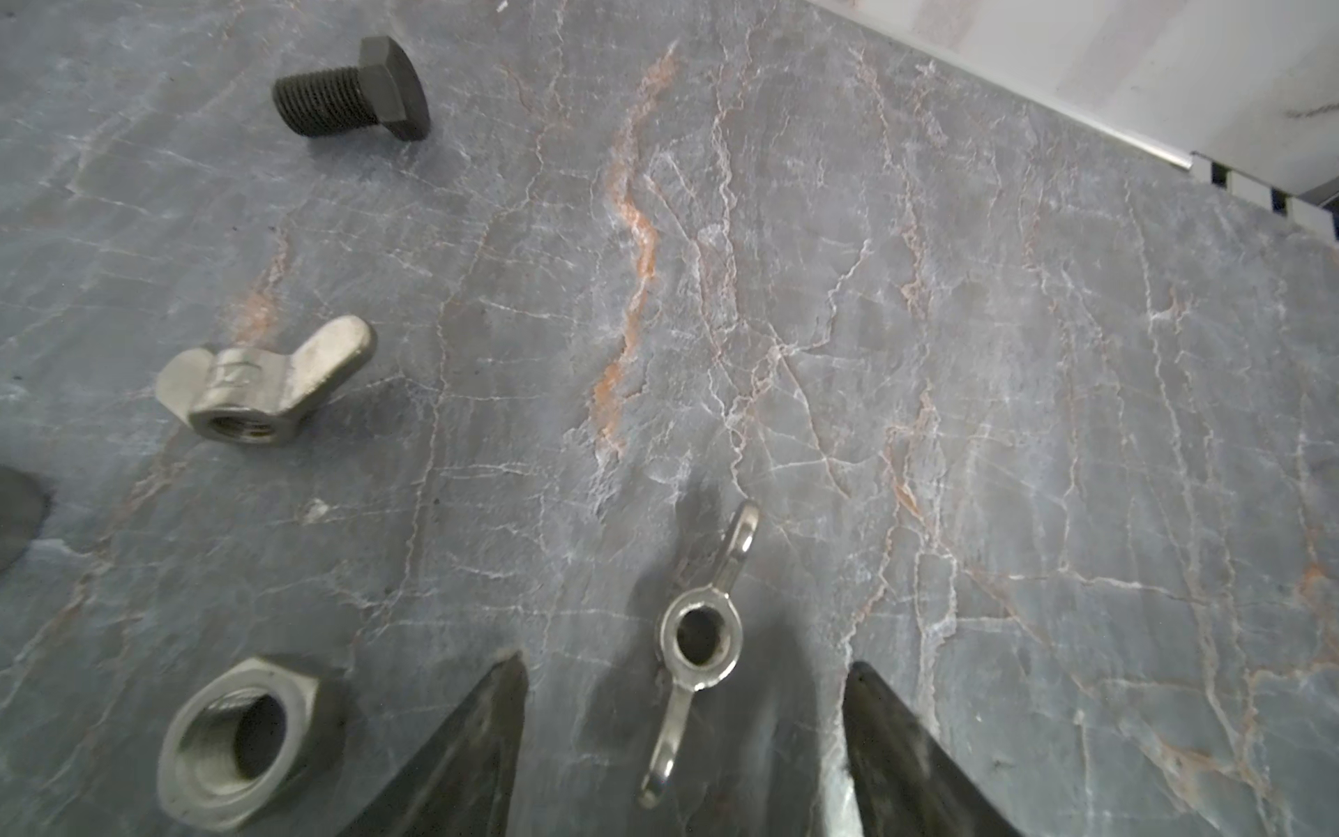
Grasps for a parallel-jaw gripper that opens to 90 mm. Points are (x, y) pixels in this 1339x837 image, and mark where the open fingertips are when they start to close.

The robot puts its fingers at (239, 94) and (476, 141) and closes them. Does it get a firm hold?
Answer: Yes

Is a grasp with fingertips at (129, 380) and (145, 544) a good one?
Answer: No

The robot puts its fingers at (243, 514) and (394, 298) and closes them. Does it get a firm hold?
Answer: Yes

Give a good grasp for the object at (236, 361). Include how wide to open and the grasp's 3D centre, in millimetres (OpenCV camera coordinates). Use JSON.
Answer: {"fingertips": [[296, 329], [326, 472]], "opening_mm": 42, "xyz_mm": [-95, -4, 118]}

